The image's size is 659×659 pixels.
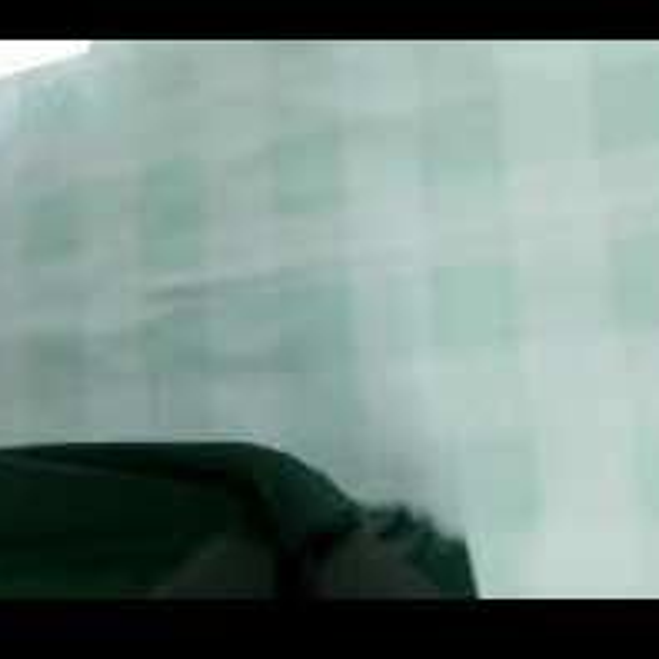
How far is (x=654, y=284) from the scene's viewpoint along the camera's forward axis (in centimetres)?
35.2

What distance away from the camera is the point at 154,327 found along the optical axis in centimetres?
42.4

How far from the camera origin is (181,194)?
42.6cm

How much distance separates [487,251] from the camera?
373 mm

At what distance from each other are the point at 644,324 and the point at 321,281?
153mm

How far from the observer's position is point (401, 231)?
15.23 inches

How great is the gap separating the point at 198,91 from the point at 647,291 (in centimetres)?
25.7

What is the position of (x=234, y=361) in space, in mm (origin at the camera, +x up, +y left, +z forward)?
(-17, 51, 408)

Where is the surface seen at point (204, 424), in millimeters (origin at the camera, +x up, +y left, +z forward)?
(-51, 68, 409)

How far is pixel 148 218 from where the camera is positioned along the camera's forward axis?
431mm

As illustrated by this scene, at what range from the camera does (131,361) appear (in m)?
0.426

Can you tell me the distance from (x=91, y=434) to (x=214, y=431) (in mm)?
78

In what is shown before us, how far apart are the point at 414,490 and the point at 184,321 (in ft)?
0.507

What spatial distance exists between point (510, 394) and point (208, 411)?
15.8 cm

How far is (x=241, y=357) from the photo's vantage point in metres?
0.407

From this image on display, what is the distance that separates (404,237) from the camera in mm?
386

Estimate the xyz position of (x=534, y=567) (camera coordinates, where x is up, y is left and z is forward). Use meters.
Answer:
(-0.109, -0.093, 0.350)

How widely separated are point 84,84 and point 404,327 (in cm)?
24.4
